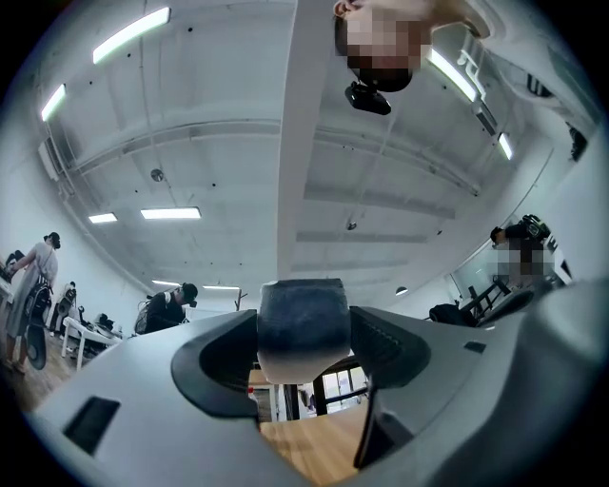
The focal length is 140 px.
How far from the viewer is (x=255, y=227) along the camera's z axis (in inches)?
140.45

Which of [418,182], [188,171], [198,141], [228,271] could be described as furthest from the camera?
[228,271]

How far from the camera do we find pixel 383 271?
20.459 ft

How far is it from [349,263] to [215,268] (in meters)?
5.16

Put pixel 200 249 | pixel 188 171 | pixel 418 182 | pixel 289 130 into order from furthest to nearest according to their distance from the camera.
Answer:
pixel 200 249
pixel 418 182
pixel 188 171
pixel 289 130

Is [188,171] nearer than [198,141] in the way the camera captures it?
No

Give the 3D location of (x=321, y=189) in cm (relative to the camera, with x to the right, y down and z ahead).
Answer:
(35.1, -108.9, 288.0)

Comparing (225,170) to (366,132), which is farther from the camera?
(225,170)

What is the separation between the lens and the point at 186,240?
3.57m

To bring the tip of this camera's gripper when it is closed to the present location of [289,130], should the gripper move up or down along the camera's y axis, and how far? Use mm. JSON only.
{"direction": "up", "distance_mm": 749}

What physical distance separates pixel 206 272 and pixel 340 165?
5.83 meters

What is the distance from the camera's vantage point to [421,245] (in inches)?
202.85

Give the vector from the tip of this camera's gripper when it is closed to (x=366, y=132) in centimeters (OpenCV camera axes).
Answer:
(96.4, -175.6, 170.7)

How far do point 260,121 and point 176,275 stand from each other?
6836mm

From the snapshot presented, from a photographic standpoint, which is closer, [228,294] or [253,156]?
[253,156]

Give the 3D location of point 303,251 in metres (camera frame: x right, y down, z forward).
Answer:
(-0.037, 0.303, 4.514)

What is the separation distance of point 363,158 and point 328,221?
68.60 inches

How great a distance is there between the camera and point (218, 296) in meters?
5.32

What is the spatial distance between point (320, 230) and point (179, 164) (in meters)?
3.56

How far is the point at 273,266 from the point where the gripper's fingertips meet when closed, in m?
5.18

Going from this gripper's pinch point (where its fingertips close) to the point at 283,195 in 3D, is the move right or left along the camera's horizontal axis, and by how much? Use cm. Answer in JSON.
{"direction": "left", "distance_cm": 18.1}

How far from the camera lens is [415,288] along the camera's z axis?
5757 millimetres

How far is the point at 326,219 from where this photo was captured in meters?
3.62

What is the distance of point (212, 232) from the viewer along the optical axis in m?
3.50

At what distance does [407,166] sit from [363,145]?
51.87 inches

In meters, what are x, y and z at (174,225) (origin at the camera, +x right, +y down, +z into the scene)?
(-3.505, -0.437, 3.112)

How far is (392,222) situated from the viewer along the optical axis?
3931 millimetres
